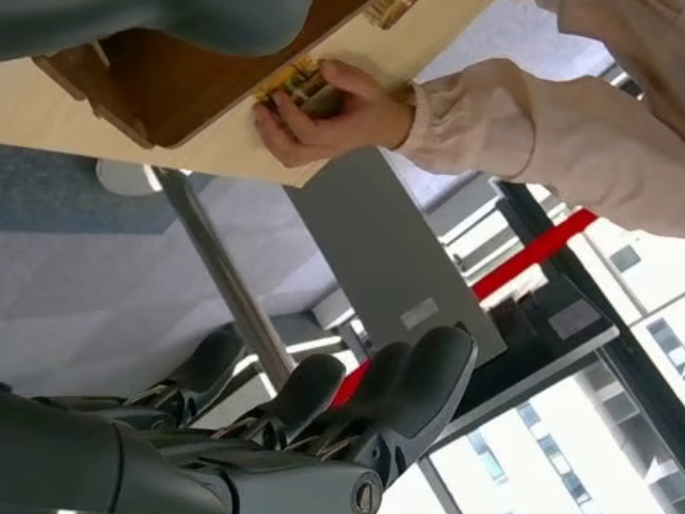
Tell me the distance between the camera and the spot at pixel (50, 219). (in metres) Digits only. 1.73
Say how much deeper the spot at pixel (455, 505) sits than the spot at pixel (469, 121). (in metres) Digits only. 3.22
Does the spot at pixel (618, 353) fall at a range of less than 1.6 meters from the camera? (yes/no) no
